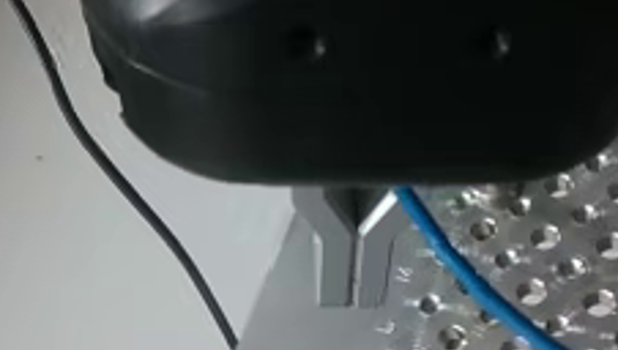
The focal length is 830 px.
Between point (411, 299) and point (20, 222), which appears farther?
point (20, 222)

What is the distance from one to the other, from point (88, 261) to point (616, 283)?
1070mm

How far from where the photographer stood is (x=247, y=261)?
1.097 m

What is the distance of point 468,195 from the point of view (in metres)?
0.289

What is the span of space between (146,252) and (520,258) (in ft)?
3.237

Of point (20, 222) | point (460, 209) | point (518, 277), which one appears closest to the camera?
point (518, 277)

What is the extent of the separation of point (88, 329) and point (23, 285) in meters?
0.158

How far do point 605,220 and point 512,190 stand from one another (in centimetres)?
3.2

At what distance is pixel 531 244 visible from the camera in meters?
0.270

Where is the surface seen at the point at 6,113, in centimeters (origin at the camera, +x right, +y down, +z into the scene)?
(-54.1, -10.9, 149.4)

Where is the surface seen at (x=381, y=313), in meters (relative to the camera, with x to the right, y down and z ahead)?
(0.024, 0.046, 0.274)

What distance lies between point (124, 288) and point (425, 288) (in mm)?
965

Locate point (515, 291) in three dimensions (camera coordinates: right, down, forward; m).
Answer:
(0.066, 0.037, 0.263)

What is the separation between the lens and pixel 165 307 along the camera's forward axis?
1138mm

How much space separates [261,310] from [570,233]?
0.107 m

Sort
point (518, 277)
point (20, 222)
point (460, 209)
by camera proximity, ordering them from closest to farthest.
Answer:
point (518, 277), point (460, 209), point (20, 222)

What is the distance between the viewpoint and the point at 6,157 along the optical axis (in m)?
1.426

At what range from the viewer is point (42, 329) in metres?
1.191

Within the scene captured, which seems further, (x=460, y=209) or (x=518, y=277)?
(x=460, y=209)

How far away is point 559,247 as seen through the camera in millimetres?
266

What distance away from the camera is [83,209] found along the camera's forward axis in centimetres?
129.5

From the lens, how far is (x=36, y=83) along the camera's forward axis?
1512mm
